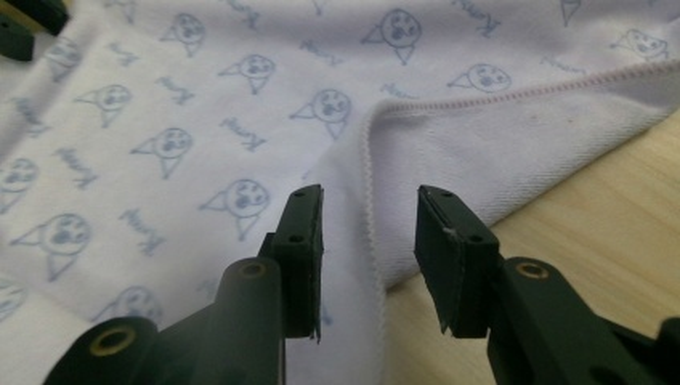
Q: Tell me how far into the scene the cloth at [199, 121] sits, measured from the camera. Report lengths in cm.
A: 17.5 cm
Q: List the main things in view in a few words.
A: printed cloth, black gripper jaws, wooden surface
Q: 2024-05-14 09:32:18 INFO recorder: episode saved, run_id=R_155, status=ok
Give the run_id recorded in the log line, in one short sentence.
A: The run_id is R_155.
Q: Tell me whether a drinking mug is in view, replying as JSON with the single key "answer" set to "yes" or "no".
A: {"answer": "no"}
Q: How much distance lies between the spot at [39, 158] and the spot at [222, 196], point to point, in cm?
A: 10.5 cm
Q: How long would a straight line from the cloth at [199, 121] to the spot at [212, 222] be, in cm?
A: 6.3 cm
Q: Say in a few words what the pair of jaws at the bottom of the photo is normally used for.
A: gripping and picking up objects
